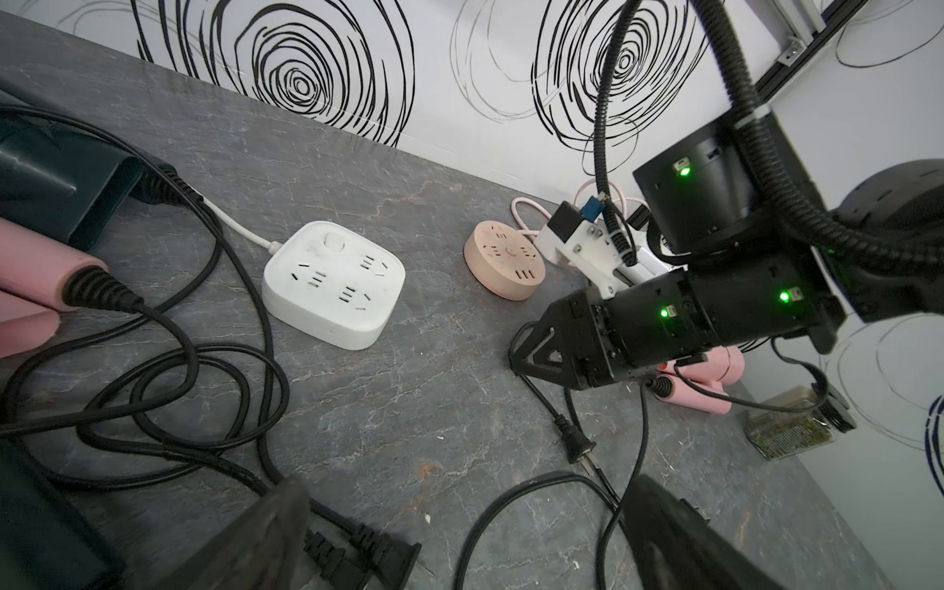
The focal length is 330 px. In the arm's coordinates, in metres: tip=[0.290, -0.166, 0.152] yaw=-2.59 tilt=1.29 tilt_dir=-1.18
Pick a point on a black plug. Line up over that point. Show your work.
Black plug: at (388, 554)
Going straight down, the gripper lands at: (354, 559)
Gap right in the picture ≈ 0.020 m
Gap up in the picture ≈ 0.004 m
Picture right, in the arm's axes = (cos(yaw), sin(yaw)) = (cos(-2.59), sin(-2.59)) = (-0.852, -0.524)
Picture up, in the arm's axes = (-sin(yaw), cos(yaw)) = (0.524, -0.852)
Move = gap right × picture right + gap up × picture up = 0.020 × (-0.852, -0.524) + 0.004 × (0.524, -0.852) = (-0.015, -0.014) m
New position = tip + move = (0.290, -0.166) + (-0.015, -0.014) = (0.275, -0.180) m
Distance to move = √((-0.015)² + (-0.014)²) = 0.021 m
Lined up before the move (within 0.02 m)? 0.021 ≥ 0.02, so no
